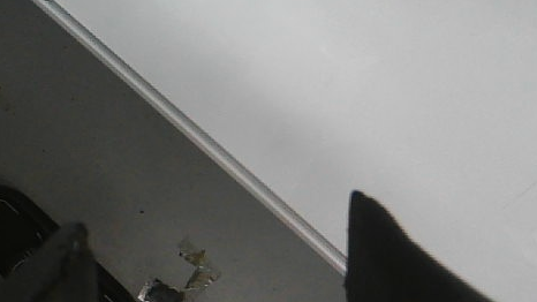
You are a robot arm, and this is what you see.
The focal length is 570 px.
The distance from the fingertips to the whiteboard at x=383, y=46 is twenty-five centimetres.
